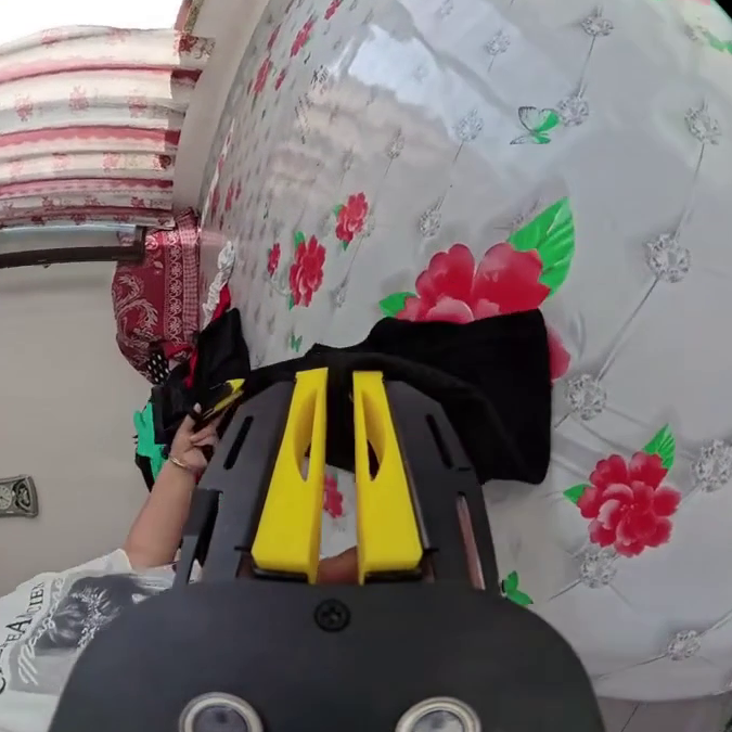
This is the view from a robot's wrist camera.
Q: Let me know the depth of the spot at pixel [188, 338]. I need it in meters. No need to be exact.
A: Depth: 2.10 meters.
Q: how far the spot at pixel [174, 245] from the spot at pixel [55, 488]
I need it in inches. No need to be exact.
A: Estimated: 102 inches.
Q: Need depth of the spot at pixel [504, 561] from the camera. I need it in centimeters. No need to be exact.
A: 29 centimeters from the camera.
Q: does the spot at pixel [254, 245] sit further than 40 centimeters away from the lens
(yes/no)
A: Yes.
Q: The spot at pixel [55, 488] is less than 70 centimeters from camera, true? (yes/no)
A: No.
